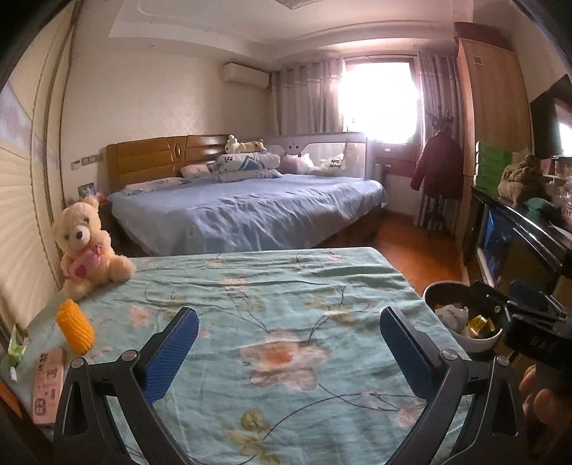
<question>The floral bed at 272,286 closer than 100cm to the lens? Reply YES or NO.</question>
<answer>YES</answer>
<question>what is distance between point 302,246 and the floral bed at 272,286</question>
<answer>55.3cm</answer>
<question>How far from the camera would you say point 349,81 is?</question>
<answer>237.5cm</answer>
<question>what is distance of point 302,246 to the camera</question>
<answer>101.2cm</answer>
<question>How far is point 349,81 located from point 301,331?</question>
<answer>321.9cm</answer>
